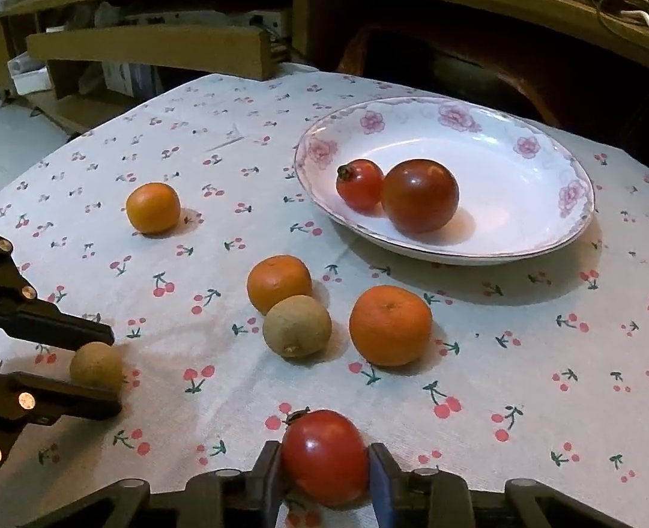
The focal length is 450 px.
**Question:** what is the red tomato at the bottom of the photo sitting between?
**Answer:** it's between the two black jaws of a gripper.

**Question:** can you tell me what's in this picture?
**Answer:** robot grippers are reaching for small round fruits and tomatoes on a table, with a flowered plate holding two tomatoes behind them.

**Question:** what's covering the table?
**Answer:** it's a white cloth with a little red cherry print.

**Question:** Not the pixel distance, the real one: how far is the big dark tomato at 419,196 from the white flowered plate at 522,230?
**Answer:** 2.8 in

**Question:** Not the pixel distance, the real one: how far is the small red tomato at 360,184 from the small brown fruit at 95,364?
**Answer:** 6.4 in

